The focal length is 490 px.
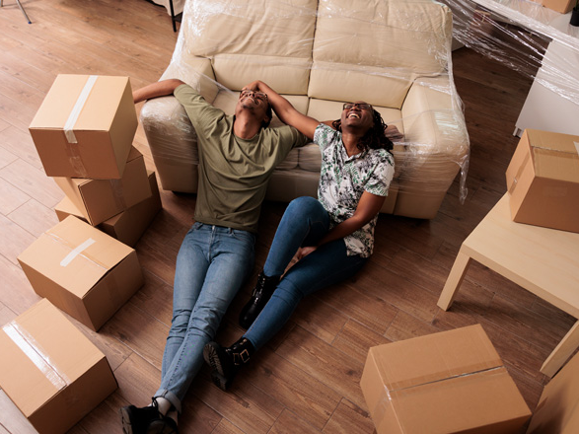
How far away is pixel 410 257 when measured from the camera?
7.05 ft

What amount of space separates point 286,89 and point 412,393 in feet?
5.00

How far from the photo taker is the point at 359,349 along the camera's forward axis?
5.96 feet

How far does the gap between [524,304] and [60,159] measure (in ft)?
6.19

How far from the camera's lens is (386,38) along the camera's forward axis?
224cm

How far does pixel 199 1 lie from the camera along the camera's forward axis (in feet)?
7.50

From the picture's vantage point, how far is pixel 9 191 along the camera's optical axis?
7.57 ft

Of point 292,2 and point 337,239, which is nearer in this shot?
point 337,239

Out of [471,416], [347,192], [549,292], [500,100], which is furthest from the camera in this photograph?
[500,100]

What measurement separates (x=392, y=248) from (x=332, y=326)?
51 centimetres

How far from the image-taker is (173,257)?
209 centimetres

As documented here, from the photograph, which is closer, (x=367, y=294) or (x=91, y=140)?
(x=91, y=140)

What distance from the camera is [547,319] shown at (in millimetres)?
1947

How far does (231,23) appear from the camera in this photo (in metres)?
2.26

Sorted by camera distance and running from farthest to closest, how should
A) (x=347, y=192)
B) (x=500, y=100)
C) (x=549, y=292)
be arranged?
(x=500, y=100)
(x=347, y=192)
(x=549, y=292)

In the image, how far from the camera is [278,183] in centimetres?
221

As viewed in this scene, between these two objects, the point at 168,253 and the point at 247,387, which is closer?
the point at 247,387

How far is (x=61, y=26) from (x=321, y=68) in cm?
223

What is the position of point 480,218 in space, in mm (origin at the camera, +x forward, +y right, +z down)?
(2339, 925, 7)

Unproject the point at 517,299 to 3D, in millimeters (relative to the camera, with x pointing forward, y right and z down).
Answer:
(2009, 947, 342)

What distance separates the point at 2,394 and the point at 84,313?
357mm

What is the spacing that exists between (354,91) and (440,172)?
23.2 inches

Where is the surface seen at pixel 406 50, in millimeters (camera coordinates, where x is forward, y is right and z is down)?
(2245, 544, -770)
